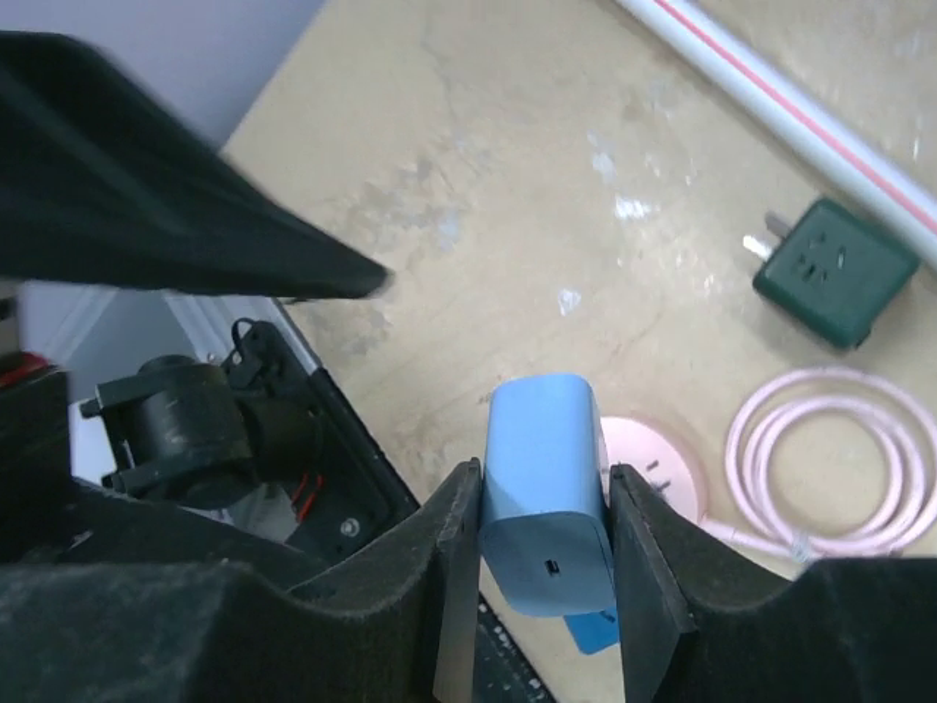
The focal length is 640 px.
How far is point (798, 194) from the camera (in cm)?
36.1
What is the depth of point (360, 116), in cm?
49.3
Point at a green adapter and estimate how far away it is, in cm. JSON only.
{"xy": [833, 271], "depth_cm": 29.8}
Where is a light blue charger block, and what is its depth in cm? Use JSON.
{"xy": [548, 498], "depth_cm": 12.9}
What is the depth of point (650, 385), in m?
0.390
